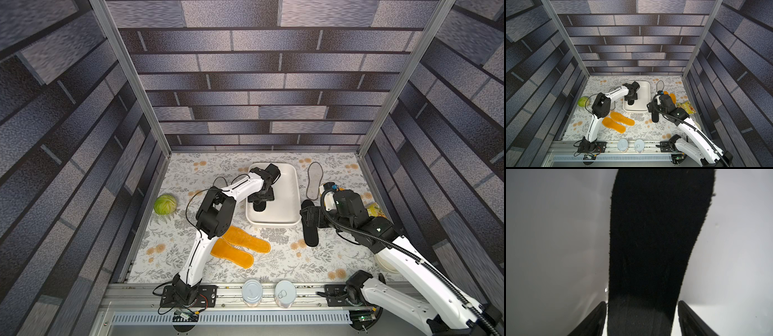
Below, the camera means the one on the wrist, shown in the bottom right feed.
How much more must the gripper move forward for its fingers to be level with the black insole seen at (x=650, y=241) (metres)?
0.015 m.
